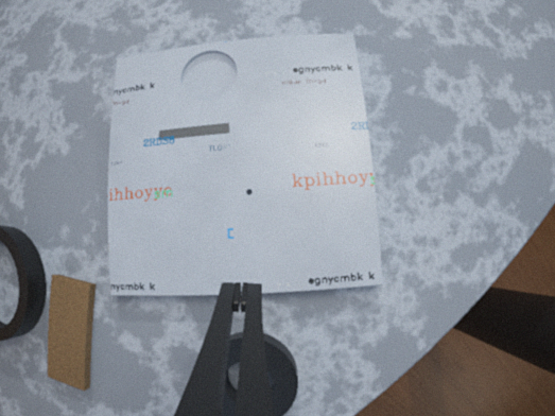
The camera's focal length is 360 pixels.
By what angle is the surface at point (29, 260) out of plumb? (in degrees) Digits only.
1
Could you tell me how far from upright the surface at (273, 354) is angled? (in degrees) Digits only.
90
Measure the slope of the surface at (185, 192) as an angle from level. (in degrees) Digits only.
0
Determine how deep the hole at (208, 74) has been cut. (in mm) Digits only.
4
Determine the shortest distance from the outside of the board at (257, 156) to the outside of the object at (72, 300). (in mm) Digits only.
19
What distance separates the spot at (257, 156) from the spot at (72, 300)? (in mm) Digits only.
170
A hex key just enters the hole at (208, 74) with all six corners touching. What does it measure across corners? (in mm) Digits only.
41
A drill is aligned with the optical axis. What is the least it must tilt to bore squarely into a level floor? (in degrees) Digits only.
7
